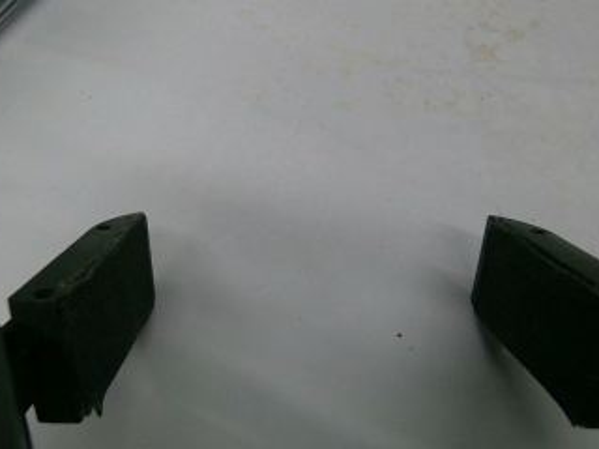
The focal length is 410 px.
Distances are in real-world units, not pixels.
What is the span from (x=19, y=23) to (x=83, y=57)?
0.116 feet

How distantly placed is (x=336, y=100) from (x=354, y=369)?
87 mm

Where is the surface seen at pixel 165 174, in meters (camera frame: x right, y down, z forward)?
(-0.041, -0.015, 0.122)

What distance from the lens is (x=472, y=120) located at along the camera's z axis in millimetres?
137

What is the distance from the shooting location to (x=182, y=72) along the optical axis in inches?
5.63

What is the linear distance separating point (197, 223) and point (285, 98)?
5.5 centimetres

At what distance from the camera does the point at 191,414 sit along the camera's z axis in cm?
9.1

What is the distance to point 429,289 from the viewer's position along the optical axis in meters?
0.108

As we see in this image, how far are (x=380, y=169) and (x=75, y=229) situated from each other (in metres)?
0.090

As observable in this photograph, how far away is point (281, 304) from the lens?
0.104 meters

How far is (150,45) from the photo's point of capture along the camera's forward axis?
14.9cm

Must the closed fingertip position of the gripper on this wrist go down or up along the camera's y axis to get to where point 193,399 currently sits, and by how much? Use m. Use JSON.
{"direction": "down", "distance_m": 0.034}

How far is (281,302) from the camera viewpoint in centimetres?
10.5

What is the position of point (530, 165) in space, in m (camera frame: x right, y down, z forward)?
(0.071, -0.018, 0.129)

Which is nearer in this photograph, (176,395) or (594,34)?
(176,395)

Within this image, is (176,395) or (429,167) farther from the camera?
(429,167)

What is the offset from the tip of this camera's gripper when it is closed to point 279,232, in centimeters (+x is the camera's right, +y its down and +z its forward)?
(-0.8, -0.4, 0.1)

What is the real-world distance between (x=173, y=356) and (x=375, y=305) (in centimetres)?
5.2

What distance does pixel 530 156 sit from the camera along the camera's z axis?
0.131 m

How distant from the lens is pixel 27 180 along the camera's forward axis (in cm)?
11.9

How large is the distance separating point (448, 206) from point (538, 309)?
0.050 meters

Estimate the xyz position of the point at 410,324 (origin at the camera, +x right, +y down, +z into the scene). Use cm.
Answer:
(2.8, 2.5, 10.3)

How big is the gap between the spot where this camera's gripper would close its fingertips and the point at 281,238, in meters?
0.008

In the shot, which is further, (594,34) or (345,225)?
(594,34)

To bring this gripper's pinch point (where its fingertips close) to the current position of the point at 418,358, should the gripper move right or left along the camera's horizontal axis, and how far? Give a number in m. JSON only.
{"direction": "right", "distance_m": 0.026}
